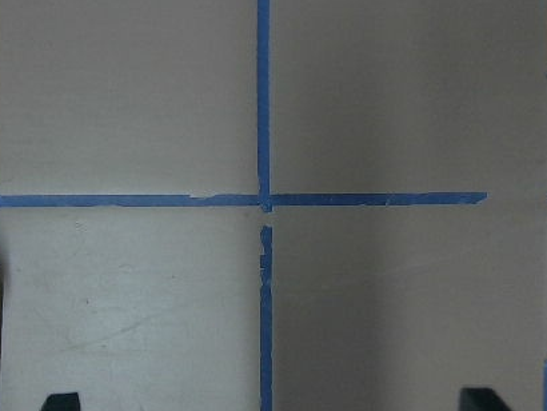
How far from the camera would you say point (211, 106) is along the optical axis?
1.681ft

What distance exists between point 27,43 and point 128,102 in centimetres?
9.8

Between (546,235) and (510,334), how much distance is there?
0.291 feet

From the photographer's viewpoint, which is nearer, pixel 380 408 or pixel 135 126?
pixel 135 126

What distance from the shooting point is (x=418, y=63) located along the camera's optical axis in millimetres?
523

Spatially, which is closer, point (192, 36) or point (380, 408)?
point (192, 36)

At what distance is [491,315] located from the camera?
545 mm

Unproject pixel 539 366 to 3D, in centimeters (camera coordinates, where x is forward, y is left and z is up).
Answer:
(55.2, -22.5, -13.6)

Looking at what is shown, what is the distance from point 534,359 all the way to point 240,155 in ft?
0.995

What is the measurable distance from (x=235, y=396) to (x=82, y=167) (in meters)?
0.235

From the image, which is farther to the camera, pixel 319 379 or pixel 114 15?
pixel 319 379

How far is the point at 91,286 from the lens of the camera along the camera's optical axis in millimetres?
516

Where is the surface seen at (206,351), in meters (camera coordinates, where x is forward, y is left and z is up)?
(0.528, 0.058, -0.124)

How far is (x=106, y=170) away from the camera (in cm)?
51.0

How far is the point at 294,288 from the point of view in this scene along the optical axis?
0.530m

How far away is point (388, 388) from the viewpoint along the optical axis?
0.543 meters

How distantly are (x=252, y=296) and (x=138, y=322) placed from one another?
100mm

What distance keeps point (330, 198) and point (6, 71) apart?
292mm

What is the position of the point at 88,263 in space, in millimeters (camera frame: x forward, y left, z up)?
(515, 156, -49)

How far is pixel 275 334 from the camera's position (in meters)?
0.532

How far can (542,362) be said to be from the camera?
55.2 cm
